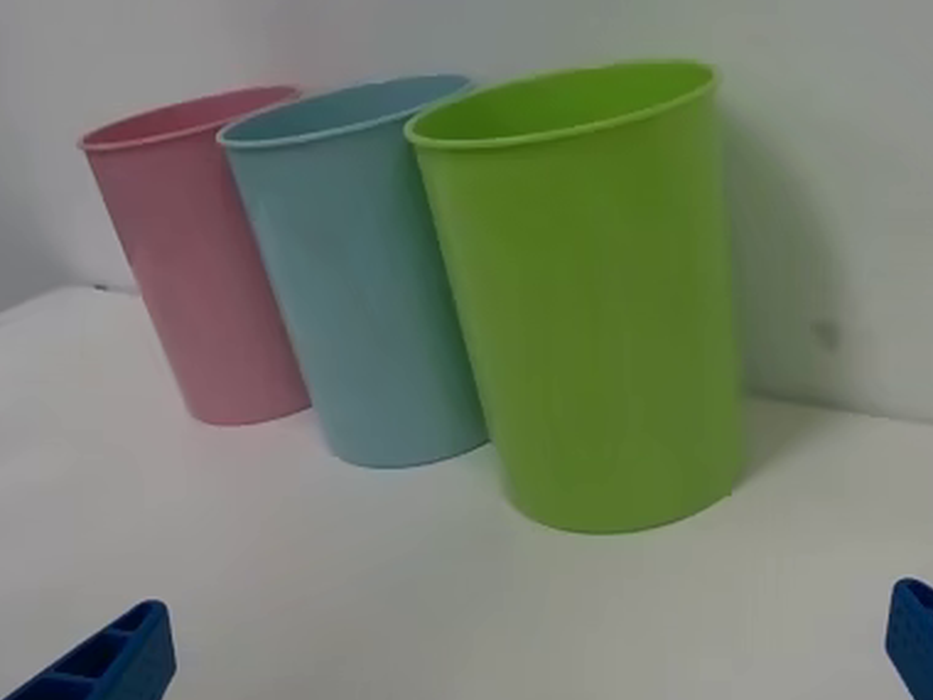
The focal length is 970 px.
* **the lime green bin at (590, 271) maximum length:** 264 millimetres
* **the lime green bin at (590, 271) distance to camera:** 462 millimetres
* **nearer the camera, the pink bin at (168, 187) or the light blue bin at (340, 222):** The light blue bin
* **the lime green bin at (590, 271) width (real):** 142 millimetres
